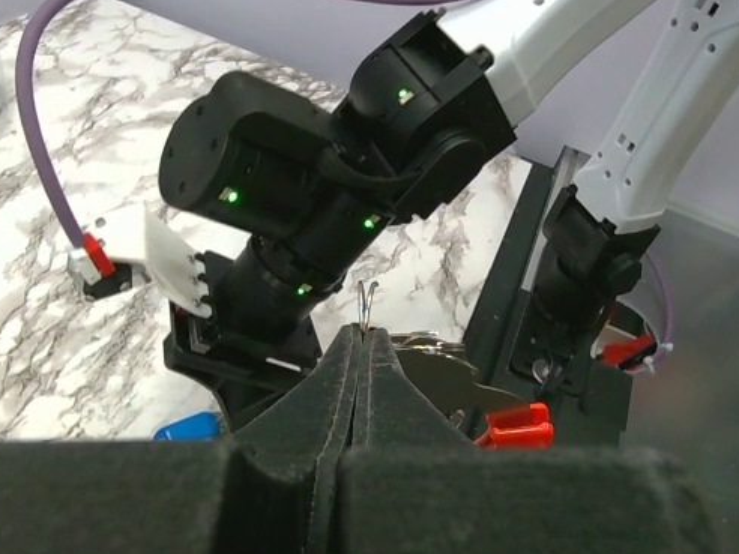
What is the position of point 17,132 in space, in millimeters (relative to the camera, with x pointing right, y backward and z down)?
(-377, -636, -155)

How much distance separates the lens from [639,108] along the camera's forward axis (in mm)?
411

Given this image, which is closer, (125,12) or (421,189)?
(421,189)

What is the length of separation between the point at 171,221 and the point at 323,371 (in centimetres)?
51.8

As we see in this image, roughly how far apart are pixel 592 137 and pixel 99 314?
63.3 centimetres

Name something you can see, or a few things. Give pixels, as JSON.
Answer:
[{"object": "thin wire ring", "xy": [367, 302]}]

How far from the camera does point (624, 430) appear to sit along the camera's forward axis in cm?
51.1

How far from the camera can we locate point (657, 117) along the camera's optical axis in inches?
15.83

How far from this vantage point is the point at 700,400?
549 mm

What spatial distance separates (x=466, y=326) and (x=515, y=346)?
0.050m

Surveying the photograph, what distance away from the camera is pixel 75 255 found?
0.312 metres

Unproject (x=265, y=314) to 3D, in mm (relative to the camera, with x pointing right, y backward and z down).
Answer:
(-59, -340, 21)

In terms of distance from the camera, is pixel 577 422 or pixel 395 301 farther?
pixel 395 301

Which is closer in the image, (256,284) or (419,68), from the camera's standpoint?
(419,68)

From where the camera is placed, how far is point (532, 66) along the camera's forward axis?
0.289 m

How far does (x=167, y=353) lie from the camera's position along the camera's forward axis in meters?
0.337

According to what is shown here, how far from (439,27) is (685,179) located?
22.88 inches

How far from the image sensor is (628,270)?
480 millimetres
